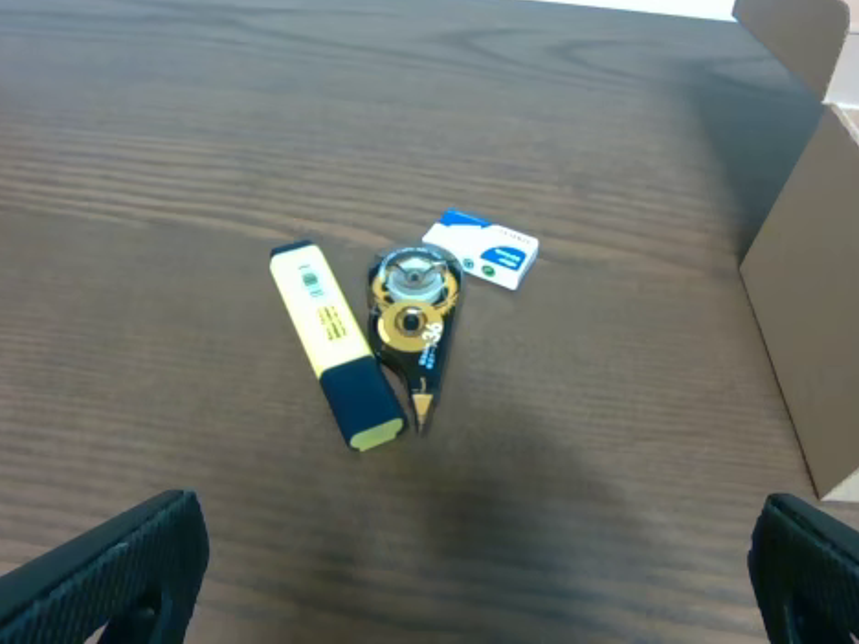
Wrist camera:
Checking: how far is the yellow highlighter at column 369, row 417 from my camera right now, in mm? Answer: About 233 mm.
